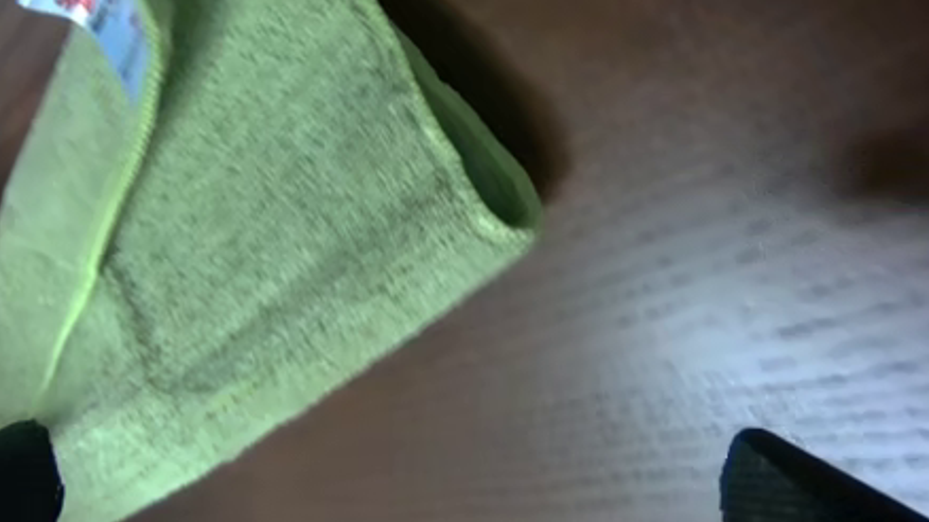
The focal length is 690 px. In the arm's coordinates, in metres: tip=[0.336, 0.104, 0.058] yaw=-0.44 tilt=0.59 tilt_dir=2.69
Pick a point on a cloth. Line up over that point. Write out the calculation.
Cloth: at (257, 219)
Where the gripper would land: (566, 278)
Gap right in the picture ≈ -0.081 m
Gap up in the picture ≈ -0.003 m
Picture right, in the arm's axes = (cos(yaw), sin(yaw)) = (cos(-0.44), sin(-0.44)) = (0.905, -0.426)
Picture up, in the arm's axes = (-sin(yaw), cos(yaw)) = (0.426, 0.905)
Move = gap right · picture right + gap up · picture up = -0.081 · (0.905, -0.426) + (-0.003) · (0.426, 0.905) = (-0.075, 0.032) m
Target = tip + move = (0.336, 0.104) + (-0.075, 0.032) = (0.261, 0.136) m
Length of the move = √((-0.075)² + 0.032²) = 0.082 m
Lined up to begin with (within 0.02 m)? 0.082 ≥ 0.02, so no
